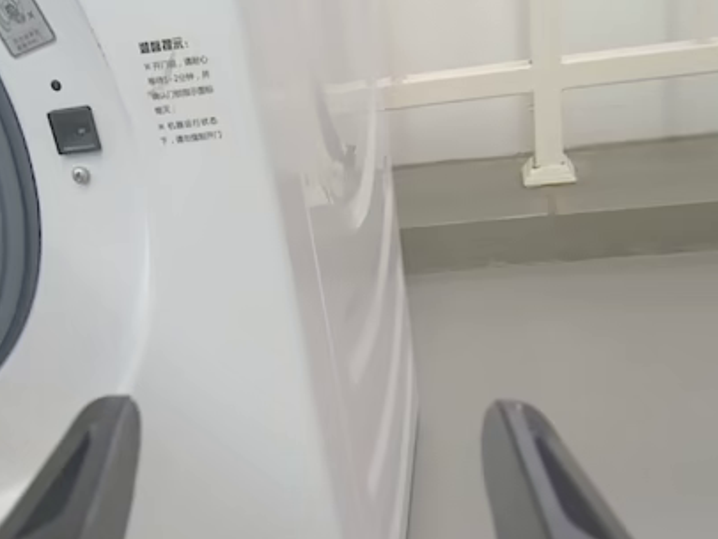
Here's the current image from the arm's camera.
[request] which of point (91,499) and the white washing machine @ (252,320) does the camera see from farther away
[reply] The more distant is the white washing machine @ (252,320).
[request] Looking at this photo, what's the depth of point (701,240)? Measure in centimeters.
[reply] Somewhere near 123.4cm.
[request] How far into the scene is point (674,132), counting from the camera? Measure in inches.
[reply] It's 56.9in away.
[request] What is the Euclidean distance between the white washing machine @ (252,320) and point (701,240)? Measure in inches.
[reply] ~37.5in
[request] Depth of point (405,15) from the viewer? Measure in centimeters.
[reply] Approximately 136.0cm.
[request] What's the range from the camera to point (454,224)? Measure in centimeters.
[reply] 126.9cm.
